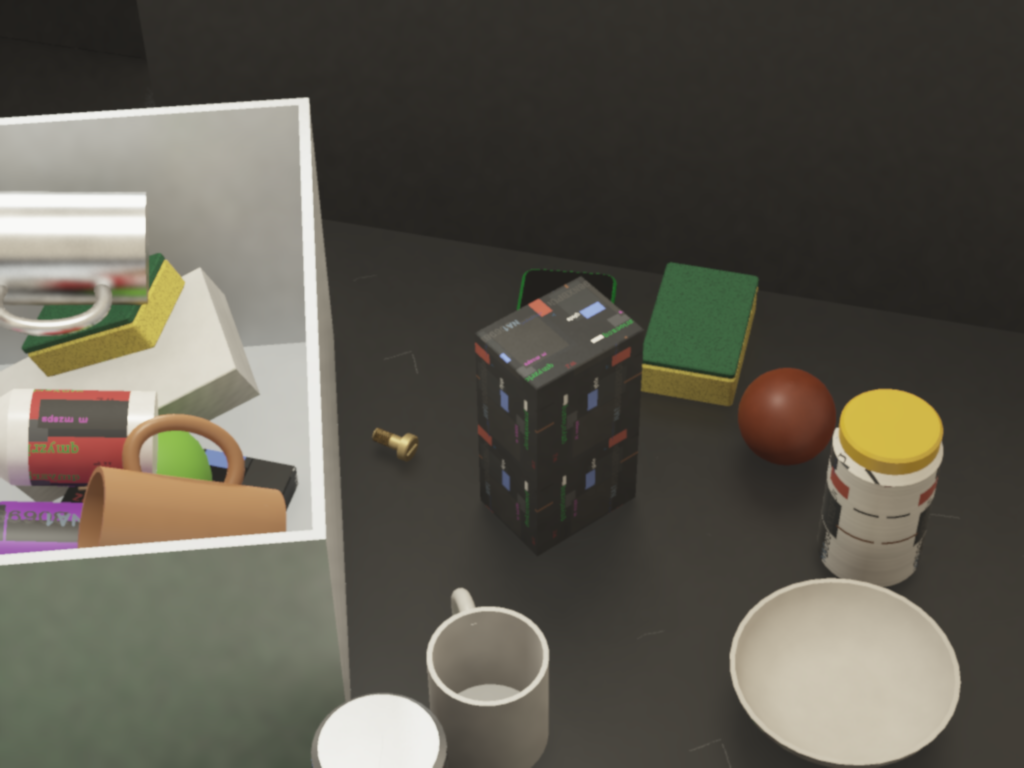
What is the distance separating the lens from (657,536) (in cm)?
131.2

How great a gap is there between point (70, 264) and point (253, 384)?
159 mm

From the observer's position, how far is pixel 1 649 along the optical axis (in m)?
1.067

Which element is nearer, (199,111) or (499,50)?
(199,111)

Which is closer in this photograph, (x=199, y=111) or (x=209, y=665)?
(x=209, y=665)

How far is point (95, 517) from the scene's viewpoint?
3.727ft

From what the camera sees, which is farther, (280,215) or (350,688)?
(280,215)

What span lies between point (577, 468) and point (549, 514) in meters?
0.037

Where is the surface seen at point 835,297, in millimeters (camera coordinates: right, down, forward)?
(296, -79, 1793)

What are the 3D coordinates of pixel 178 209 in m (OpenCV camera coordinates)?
(-0.228, -0.119, 1.341)

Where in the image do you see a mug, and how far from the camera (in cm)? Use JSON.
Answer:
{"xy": [489, 672], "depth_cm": 121.5}

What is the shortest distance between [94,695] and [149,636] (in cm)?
6.2

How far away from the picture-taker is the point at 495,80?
1715mm

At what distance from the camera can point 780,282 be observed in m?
1.797

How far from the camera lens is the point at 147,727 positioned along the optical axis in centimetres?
113.1

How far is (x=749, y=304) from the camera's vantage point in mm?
1420

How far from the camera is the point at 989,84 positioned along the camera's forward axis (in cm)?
159.1

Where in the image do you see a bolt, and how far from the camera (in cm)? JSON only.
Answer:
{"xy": [398, 443], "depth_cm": 135.6}

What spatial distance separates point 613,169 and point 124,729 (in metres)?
0.799
